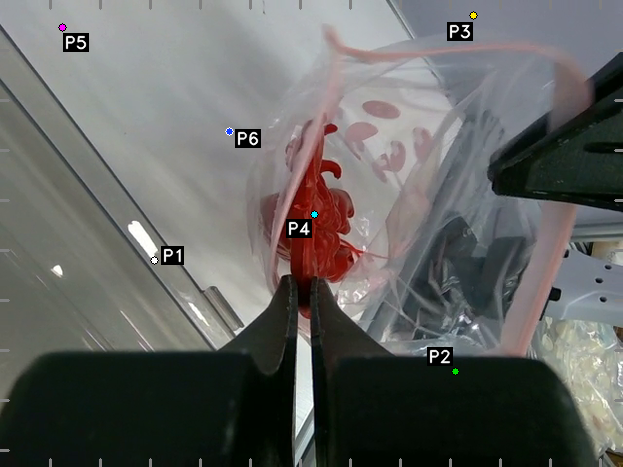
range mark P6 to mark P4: 23.1 cm.
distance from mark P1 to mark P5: 18.4 cm.
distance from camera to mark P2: 3.3 cm.
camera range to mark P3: 52.3 cm.
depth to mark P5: 27.6 cm.
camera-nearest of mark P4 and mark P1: Mark P4.
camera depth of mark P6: 35.0 cm.
